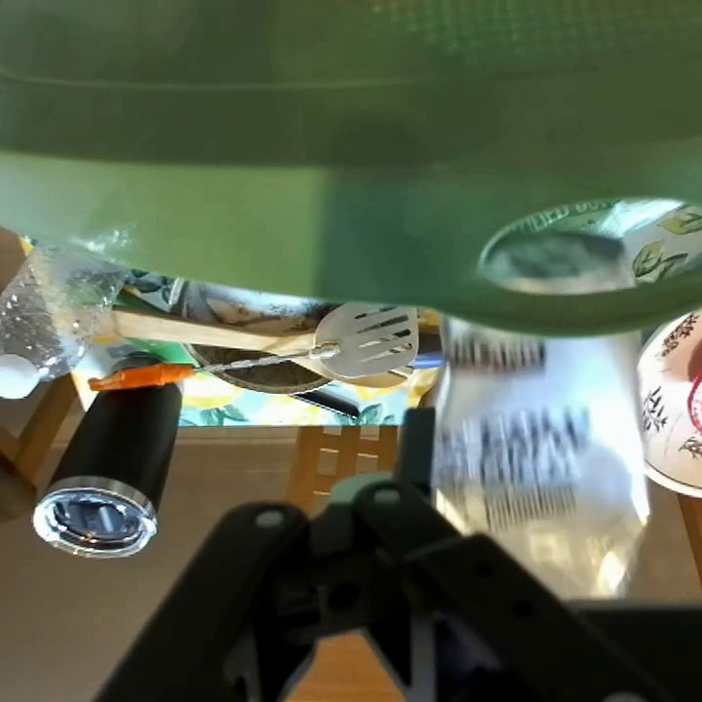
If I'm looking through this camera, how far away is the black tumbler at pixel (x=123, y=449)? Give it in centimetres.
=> Approximately 60.6 cm.
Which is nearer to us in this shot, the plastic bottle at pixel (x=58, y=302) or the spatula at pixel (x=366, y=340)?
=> The plastic bottle.
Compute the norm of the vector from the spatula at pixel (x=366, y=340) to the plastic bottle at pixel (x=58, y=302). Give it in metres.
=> Approximately 0.228 m.
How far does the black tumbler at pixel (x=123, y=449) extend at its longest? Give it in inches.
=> Approximately 5.7 in.
